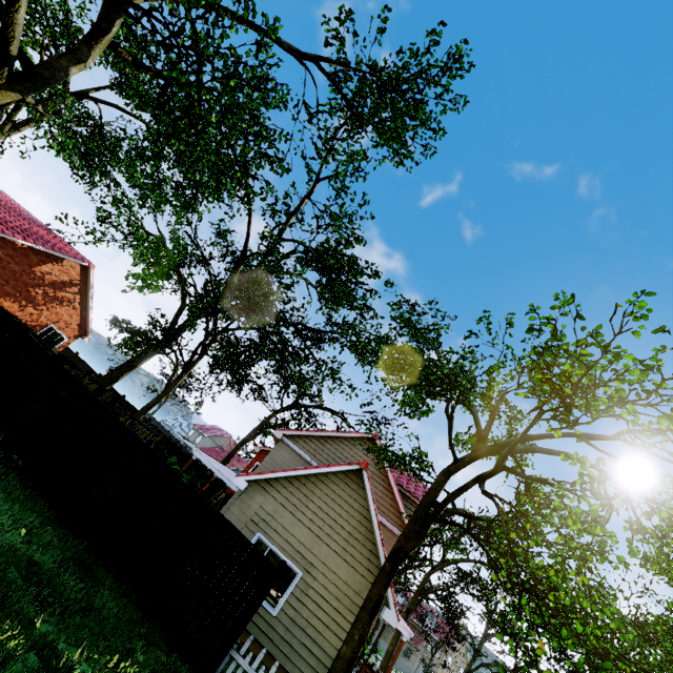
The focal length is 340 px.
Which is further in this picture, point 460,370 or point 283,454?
point 283,454

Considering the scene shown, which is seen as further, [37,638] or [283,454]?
[283,454]

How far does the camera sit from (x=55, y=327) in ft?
73.8

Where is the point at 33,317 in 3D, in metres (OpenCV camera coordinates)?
(-18.86, -1.21, 20.92)

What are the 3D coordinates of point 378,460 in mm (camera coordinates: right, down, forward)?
(1591, 4733, 12891)

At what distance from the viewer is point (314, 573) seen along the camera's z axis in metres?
11.3

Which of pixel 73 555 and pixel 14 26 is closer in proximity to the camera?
pixel 14 26

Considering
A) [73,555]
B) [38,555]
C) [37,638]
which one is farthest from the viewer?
[73,555]

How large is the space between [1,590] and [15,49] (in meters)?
8.67

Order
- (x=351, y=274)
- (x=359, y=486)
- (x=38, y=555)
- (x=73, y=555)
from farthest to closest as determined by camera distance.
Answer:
(x=351, y=274) → (x=359, y=486) → (x=73, y=555) → (x=38, y=555)

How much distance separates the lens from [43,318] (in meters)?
21.5

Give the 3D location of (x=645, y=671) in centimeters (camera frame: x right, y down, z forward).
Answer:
(811, 880, 884)

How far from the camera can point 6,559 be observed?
5523 mm

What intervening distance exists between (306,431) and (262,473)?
603 cm

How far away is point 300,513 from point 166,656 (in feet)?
19.4

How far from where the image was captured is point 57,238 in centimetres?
2192

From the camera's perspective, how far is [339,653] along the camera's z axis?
835 centimetres

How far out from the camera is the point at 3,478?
25.1 ft

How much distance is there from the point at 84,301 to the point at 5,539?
21.6 meters

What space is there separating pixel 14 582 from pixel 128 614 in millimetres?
2593

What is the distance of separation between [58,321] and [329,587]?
23.5 meters

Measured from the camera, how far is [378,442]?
18469 mm

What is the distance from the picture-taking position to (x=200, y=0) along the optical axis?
189 inches
